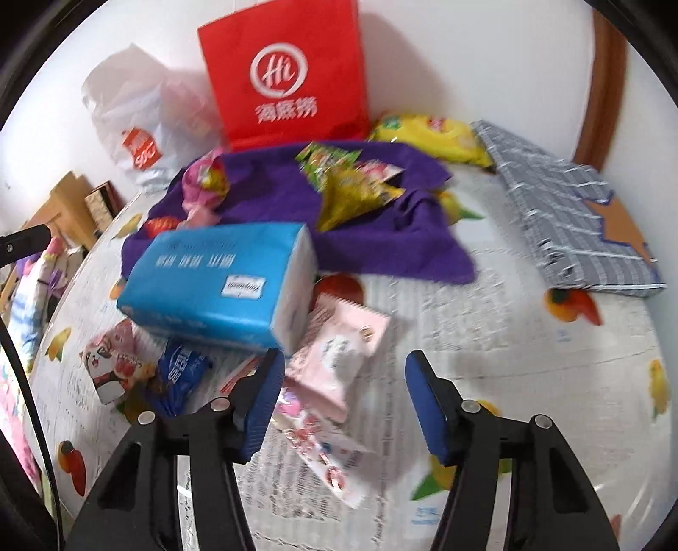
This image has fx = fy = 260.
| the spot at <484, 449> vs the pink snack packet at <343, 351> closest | the spot at <484, 449> |
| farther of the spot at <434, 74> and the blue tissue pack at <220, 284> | the spot at <434, 74> |
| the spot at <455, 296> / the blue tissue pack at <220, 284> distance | 173 mm |
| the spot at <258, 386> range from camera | 82 mm |
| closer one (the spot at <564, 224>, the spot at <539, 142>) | the spot at <564, 224> |
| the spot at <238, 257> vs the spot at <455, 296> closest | the spot at <238, 257> |
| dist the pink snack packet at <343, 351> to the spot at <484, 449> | 111 mm |
